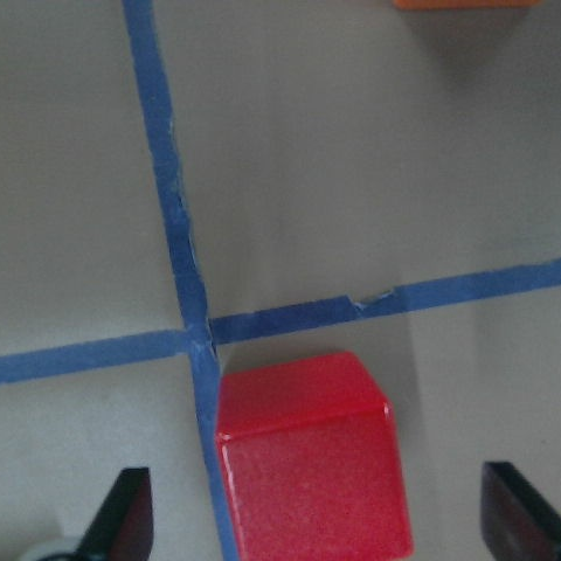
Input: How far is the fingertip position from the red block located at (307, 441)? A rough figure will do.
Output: 19 millimetres
